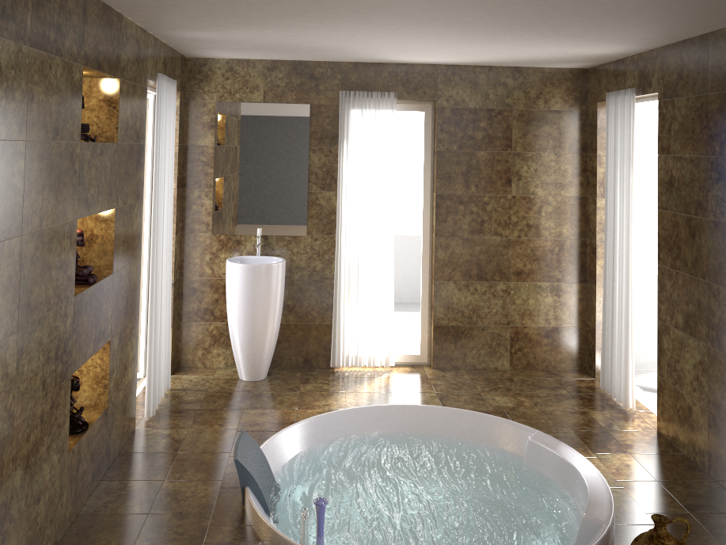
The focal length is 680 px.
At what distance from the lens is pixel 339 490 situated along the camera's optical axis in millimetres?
3725

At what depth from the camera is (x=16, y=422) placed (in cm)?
275

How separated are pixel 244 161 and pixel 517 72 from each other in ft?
7.80

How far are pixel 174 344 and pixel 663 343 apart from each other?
3.56 m

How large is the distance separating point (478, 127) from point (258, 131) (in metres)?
1.82

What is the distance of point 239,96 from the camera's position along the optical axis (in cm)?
541

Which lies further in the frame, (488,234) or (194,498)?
(488,234)

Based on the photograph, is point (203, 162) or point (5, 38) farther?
point (203, 162)

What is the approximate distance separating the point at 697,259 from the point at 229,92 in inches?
141

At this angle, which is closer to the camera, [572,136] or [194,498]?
[194,498]

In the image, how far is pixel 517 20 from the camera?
3.54 meters

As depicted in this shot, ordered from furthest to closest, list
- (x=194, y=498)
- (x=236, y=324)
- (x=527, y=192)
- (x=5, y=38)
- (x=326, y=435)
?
(x=527, y=192) > (x=236, y=324) > (x=326, y=435) > (x=194, y=498) > (x=5, y=38)

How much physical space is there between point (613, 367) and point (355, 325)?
1.96 meters

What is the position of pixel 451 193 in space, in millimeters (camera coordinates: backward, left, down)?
(-5654, -732, -645)

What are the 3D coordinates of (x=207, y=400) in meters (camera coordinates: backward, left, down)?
(-5.09, 1.09, 0.87)

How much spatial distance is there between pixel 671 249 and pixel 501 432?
61.0 inches

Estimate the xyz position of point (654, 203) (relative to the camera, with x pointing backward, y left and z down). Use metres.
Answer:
(-5.39, -2.27, -0.54)

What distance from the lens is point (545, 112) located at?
18.3 ft

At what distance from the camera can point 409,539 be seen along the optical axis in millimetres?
3343

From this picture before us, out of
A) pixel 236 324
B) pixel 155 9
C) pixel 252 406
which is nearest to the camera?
pixel 155 9

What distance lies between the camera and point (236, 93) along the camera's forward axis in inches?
213

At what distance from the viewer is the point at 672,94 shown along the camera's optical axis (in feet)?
13.9

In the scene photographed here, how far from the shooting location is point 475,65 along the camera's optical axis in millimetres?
5476
